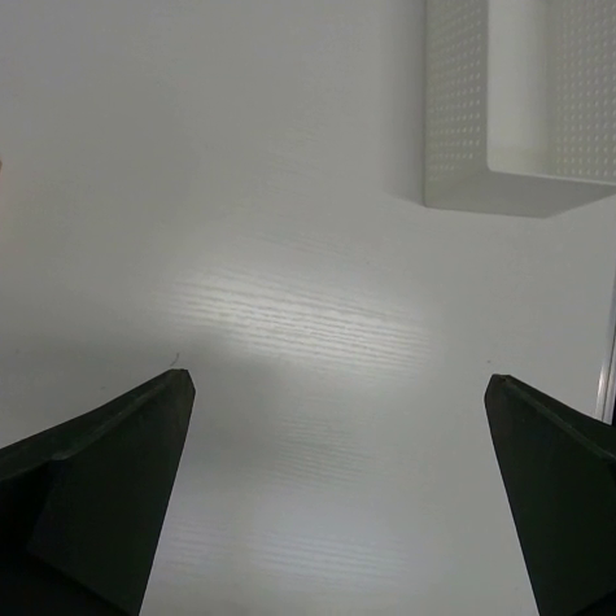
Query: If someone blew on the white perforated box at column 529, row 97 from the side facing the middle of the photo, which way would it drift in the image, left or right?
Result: right
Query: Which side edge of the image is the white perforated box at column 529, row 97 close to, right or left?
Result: right
